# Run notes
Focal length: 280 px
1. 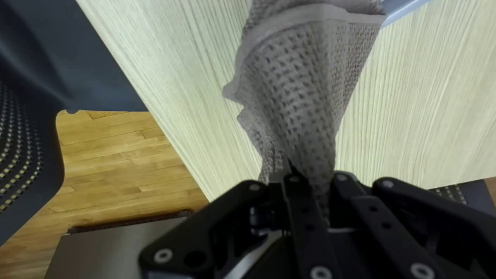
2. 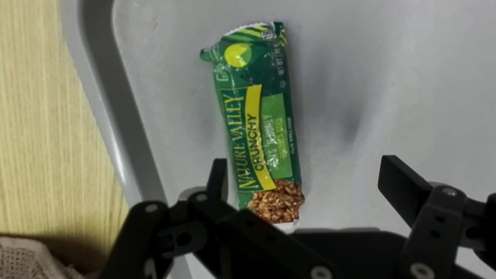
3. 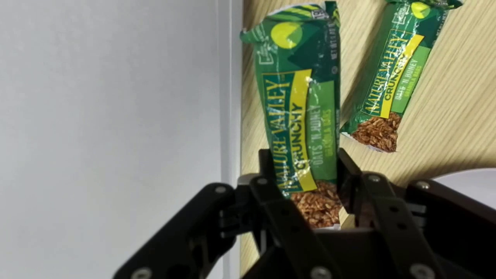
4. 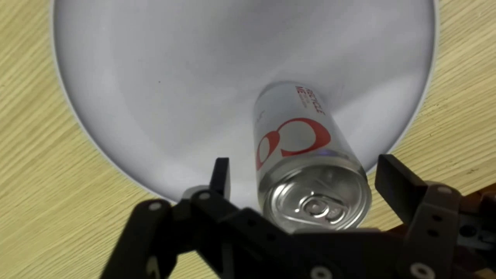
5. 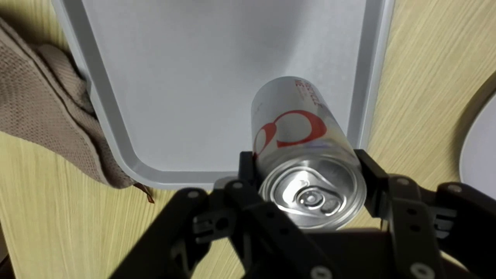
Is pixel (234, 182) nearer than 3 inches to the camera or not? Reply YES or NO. NO
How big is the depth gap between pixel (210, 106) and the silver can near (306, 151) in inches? 7.4 inches
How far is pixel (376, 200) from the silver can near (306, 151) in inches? 1.6 inches
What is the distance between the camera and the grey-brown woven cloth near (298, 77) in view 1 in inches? 5.0 inches
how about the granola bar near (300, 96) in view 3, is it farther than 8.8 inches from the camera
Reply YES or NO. NO
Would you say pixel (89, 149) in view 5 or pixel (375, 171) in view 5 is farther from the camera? pixel (89, 149) in view 5
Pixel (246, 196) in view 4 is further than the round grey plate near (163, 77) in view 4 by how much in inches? 2.3 inches
